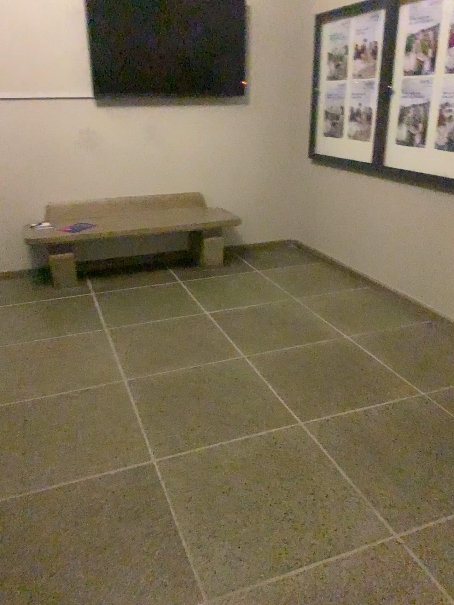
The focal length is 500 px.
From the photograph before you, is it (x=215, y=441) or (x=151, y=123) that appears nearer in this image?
(x=215, y=441)

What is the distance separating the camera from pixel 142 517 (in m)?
1.81

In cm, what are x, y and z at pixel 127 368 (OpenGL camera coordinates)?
(-55, -41, -281)

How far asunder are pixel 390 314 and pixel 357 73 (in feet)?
5.98

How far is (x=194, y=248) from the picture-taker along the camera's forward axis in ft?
14.8

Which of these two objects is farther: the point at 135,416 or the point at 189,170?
the point at 189,170

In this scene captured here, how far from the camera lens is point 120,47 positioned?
12.6 feet

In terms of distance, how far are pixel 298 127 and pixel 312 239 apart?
1032mm

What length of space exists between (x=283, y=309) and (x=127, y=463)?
1.81 m

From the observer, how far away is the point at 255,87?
14.4 feet

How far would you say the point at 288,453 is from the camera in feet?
6.99

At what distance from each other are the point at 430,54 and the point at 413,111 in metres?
0.34

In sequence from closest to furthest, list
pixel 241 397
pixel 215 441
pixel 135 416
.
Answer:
pixel 215 441 < pixel 135 416 < pixel 241 397

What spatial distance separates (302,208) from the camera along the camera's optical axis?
4.86m

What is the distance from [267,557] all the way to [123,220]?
3.02m

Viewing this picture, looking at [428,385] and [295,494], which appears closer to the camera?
[295,494]

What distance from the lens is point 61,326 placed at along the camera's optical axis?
11.0 feet

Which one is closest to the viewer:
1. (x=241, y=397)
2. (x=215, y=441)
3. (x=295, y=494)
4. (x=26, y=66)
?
(x=295, y=494)

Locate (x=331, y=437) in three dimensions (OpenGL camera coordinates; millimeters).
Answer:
(468, -630, -2232)

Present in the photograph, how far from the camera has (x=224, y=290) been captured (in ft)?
12.9

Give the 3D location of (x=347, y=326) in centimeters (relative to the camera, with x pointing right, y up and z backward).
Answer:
(80, -20, -331)

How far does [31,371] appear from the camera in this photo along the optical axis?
2.79 meters

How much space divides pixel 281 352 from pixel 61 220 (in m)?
2.21
